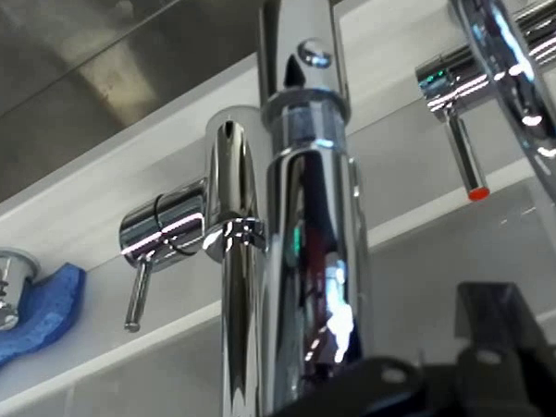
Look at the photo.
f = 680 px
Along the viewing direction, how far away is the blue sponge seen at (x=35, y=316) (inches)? 23.7 in
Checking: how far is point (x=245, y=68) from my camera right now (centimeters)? 51.0 cm
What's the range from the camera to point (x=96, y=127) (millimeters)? 619 mm
